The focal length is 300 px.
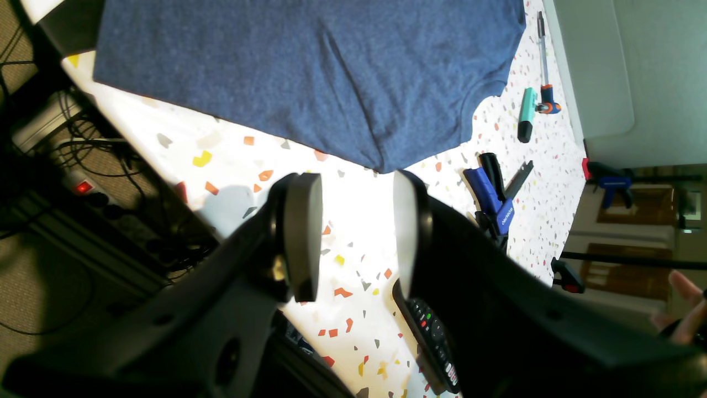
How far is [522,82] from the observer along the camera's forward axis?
1.738 ft

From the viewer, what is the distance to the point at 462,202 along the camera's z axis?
1.354 feet

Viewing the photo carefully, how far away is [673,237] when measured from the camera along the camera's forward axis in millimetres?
1471

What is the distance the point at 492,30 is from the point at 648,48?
377mm

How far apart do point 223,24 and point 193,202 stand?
0.12m

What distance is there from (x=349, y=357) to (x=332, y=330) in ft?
0.11

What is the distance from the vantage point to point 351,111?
28.3 centimetres

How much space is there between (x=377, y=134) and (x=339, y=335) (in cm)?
19.4

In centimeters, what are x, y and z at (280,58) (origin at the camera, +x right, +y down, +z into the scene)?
(-5.7, -10.9, 23.4)

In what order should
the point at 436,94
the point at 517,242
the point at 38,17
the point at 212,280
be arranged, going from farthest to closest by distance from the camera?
the point at 517,242 → the point at 436,94 → the point at 38,17 → the point at 212,280

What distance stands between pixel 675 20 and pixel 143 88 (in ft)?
2.67

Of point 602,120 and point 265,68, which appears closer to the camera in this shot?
point 265,68

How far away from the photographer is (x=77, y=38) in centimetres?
16.0

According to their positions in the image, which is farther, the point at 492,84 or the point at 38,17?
the point at 492,84

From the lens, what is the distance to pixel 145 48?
0.18 metres

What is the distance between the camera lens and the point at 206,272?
6.8 centimetres

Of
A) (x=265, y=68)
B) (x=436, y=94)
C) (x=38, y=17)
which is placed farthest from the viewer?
(x=436, y=94)

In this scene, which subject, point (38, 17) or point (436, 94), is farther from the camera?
point (436, 94)

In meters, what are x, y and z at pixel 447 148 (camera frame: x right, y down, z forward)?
(0.115, -0.063, 0.376)

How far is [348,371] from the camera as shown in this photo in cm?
28.4

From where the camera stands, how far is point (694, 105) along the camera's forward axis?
22.74 inches

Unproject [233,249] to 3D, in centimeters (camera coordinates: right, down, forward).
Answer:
(-3.1, 1.2, 7.6)

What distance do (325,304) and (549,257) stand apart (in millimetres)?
552
